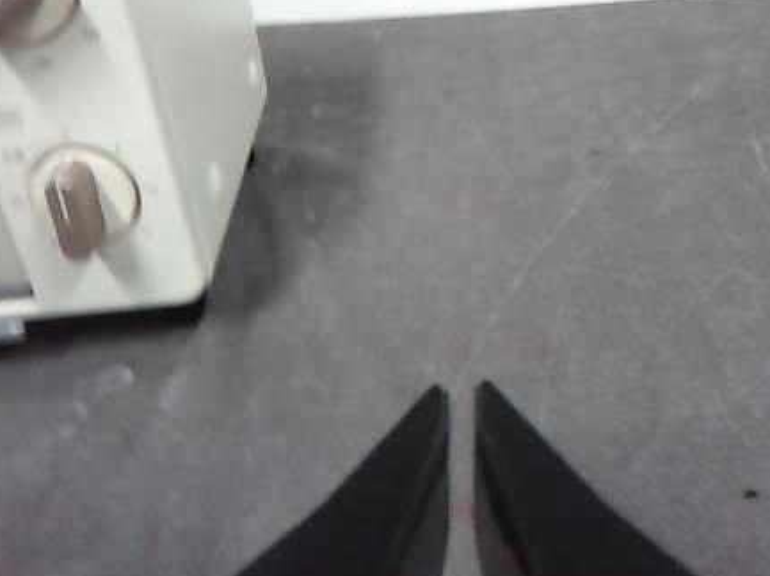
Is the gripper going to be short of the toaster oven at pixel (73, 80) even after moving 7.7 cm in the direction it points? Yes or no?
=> Yes.
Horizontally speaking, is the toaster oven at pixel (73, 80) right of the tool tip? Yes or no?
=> No.
